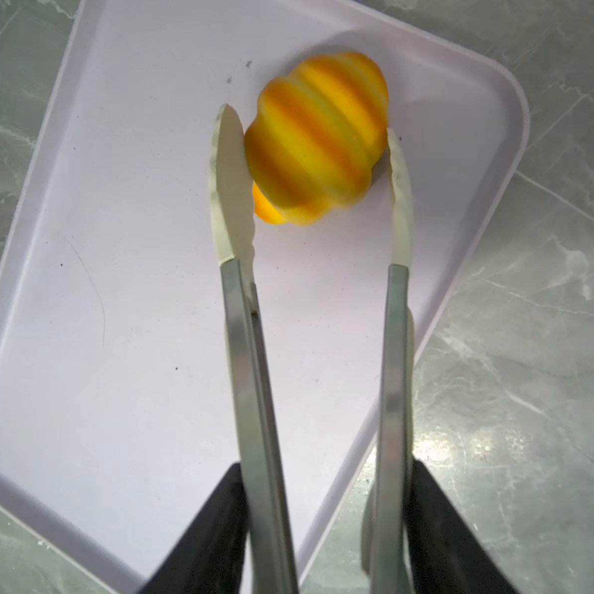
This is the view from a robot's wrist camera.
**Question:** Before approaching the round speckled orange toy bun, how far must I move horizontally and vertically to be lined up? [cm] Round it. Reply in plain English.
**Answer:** Aiming the tool tip at the round speckled orange toy bun without moving forward requires 0 cm to the left and 8 cm up.

